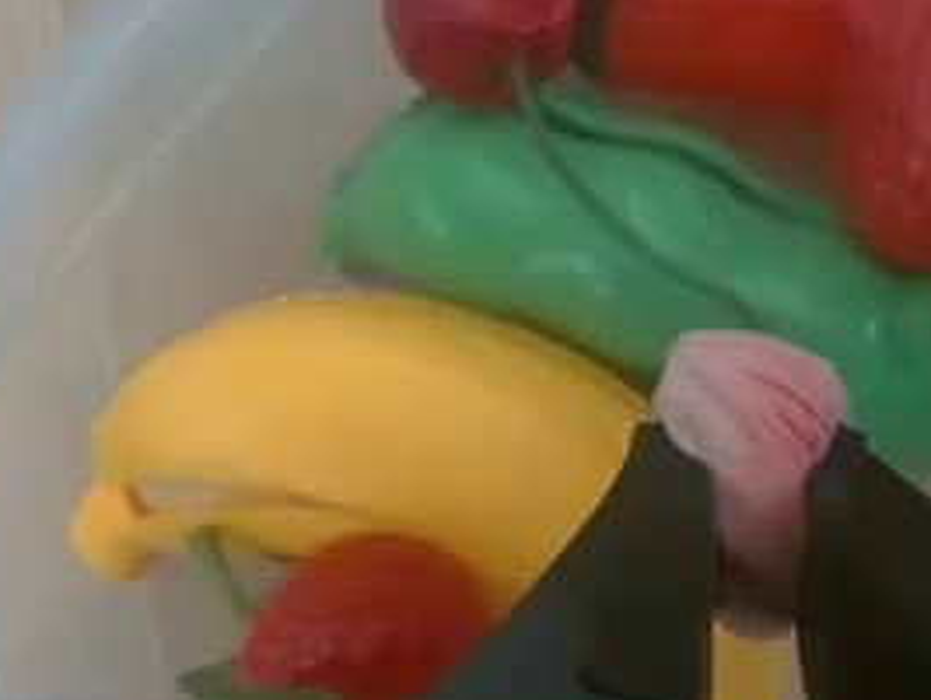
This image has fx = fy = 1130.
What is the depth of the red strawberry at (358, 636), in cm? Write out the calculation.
True span ~ 1.9 cm
Edges: (308, 687), (444, 551)
Apparent span = sqrt((444 - 308)**2 + (687 - 551)**2) = 192 px
Depth = focal length * true span / apparent span = 1130 * 1.9 / 192 = 11.2 cm
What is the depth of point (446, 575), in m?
0.121
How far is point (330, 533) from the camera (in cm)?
12.5
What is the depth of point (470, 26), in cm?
13.0
